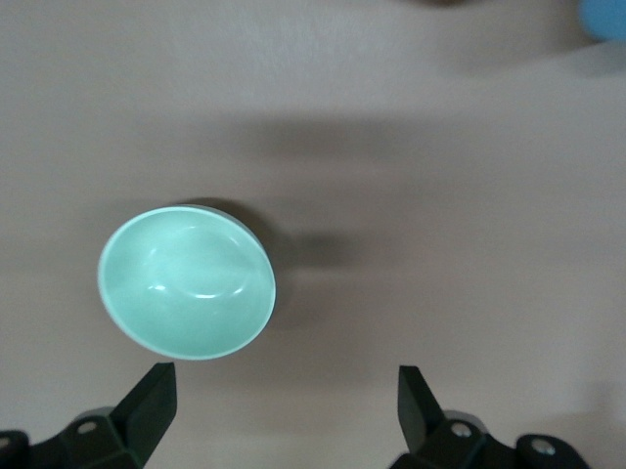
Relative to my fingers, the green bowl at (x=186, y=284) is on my left.
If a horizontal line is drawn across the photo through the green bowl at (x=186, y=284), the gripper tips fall below it.
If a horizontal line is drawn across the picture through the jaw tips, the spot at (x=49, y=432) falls below it.
